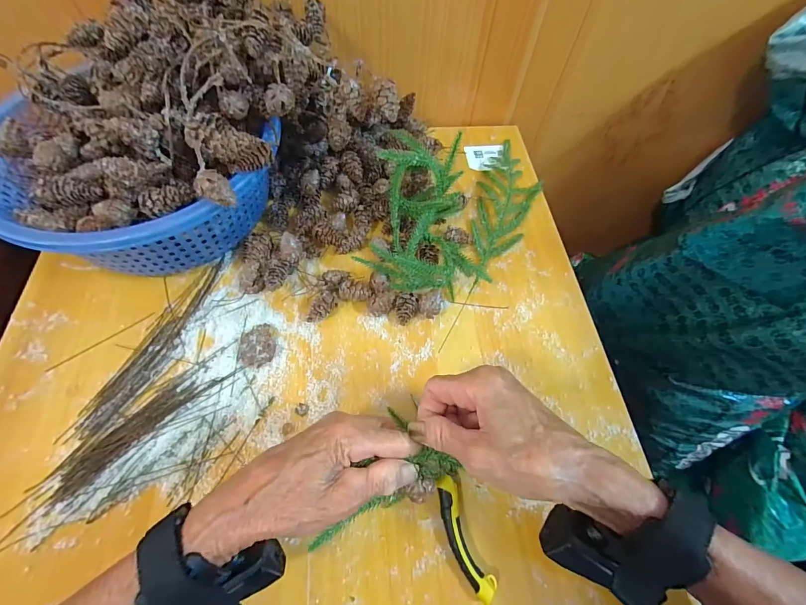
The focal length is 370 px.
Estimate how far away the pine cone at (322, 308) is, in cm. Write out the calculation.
Edge pixels: (335, 292), (306, 321)
Actual span ~ 4.1 cm
Span in the image = sqrt((335 - 306)**2 + (321 - 292)**2) = 41 px
Depth = focal length * actual span / span in the image = 370 * 4.1 / 41 = 37.0 cm
